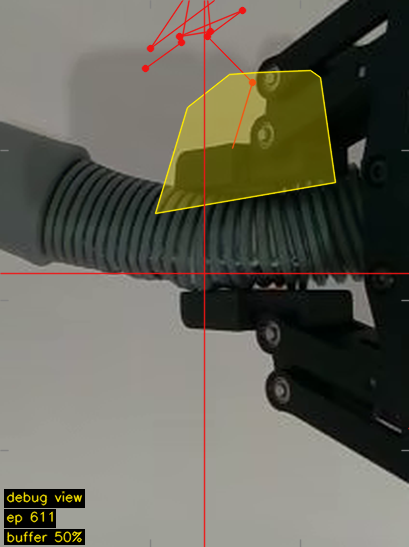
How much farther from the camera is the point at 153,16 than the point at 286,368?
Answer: 5 inches.
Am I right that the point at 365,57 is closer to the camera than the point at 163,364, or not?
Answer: Yes.
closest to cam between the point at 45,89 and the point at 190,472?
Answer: The point at 190,472.
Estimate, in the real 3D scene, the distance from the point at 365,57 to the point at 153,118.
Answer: 6 inches.
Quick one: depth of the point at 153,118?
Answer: 11 inches.
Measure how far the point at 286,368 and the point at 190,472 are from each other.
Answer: 4 inches.
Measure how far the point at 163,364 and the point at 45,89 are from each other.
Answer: 5 inches.
